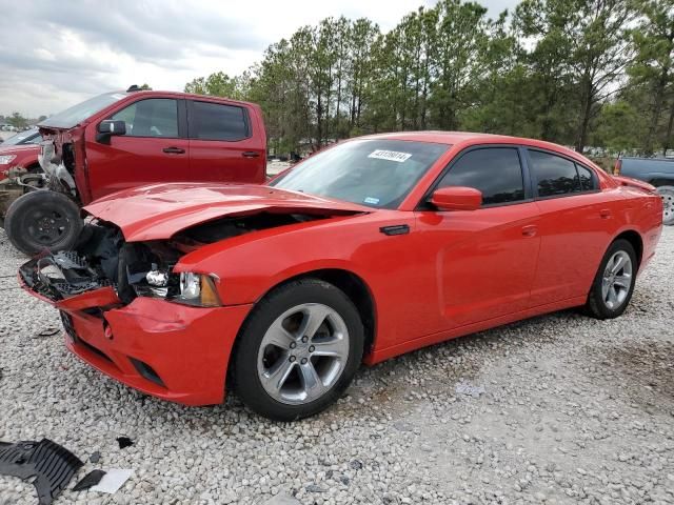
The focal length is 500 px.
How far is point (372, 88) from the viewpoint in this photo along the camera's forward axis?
109ft

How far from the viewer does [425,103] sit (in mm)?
29781

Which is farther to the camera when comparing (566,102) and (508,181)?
(566,102)

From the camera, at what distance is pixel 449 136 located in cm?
348

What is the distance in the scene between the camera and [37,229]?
18.1ft

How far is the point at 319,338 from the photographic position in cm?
265

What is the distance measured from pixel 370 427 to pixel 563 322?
8.26ft

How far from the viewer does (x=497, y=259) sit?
10.8 feet

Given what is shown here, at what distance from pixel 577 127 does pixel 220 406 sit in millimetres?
25300

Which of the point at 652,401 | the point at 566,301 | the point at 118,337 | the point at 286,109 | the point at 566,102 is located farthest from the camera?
the point at 286,109

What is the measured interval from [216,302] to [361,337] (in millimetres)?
857

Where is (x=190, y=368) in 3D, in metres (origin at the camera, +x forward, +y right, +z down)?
(2.26, -0.66, 0.52)

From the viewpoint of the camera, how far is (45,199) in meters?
5.47

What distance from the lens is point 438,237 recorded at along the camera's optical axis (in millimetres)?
2957

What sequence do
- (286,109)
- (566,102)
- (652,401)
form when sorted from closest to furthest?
(652,401)
(566,102)
(286,109)

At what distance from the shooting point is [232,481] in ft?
7.07

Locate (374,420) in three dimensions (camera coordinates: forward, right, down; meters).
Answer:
(2.67, 0.20, 0.89)

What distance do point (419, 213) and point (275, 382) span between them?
1.25m

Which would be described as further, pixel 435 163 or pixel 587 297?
pixel 587 297

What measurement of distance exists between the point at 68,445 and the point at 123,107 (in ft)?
14.8

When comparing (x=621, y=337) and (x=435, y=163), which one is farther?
(x=621, y=337)

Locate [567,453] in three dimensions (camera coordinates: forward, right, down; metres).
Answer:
(2.47, 1.13, 0.99)

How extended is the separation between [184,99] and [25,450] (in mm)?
4840
